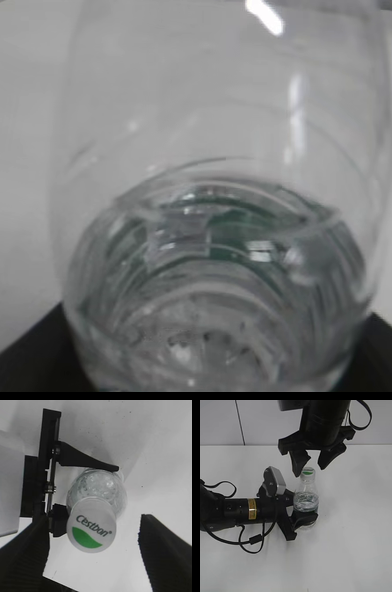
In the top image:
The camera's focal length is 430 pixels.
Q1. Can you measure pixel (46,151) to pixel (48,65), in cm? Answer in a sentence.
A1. Between pixel (46,151) and pixel (48,65), the distance is 13.0 cm.

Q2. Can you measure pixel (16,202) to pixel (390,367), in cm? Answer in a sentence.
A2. Between pixel (16,202) and pixel (390,367), the distance is 18.4 cm.

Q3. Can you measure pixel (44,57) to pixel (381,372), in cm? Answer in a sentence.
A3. Between pixel (44,57) and pixel (381,372), the distance is 35.6 cm.

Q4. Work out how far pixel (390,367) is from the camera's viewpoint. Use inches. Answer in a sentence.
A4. The z-distance from the camera to pixel (390,367) is 2.9 in.

